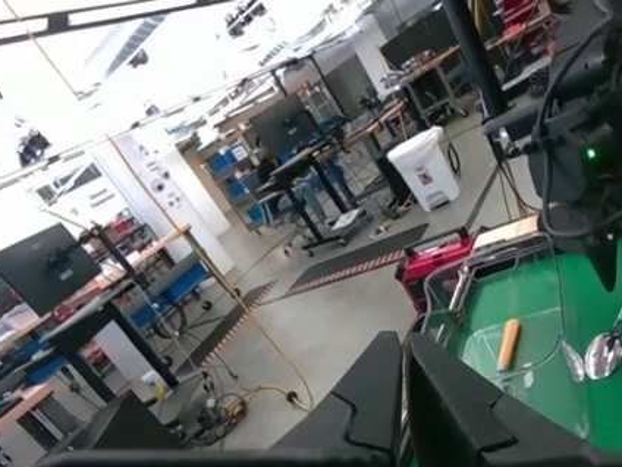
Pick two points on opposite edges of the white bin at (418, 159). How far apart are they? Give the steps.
True span ≈ 59.9 cm
Edges: (412, 138), (442, 201)
Apparent span = √((442 − 412)² + (201 − 138)²) = 70 px
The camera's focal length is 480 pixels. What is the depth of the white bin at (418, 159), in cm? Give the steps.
Depth = focal length × true span ÷ apparent span = 480 × 59.9 ÷ 70 = 410.7 cm
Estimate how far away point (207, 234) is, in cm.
575.9
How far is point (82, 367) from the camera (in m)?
2.926
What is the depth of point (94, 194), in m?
5.082
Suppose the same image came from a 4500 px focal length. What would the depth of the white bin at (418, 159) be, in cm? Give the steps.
Depth = focal length × true span ÷ apparent span = 4500 × 59.9 ÷ 70 = 3850.7 cm
